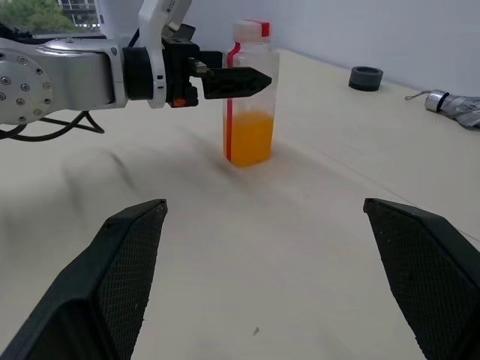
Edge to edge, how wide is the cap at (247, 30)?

around 0.9 in

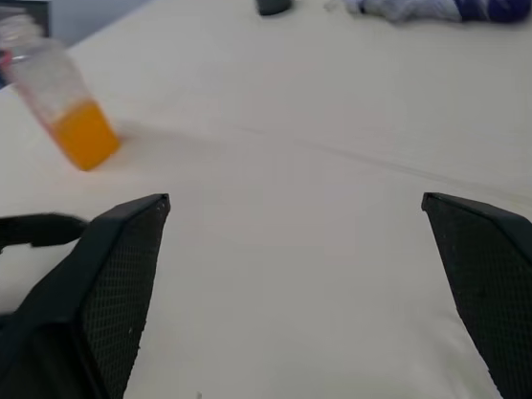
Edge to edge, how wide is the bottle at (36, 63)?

around 2.5 in

